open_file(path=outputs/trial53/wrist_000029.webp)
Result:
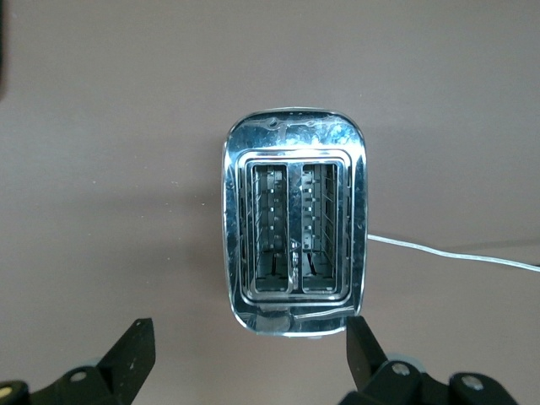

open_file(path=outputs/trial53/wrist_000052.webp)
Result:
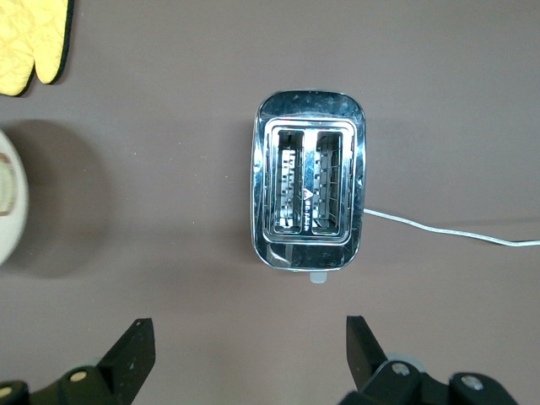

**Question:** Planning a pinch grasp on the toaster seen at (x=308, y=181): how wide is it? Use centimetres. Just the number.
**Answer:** 15.4

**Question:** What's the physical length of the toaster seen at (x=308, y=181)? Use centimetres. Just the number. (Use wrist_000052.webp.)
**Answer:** 24.3

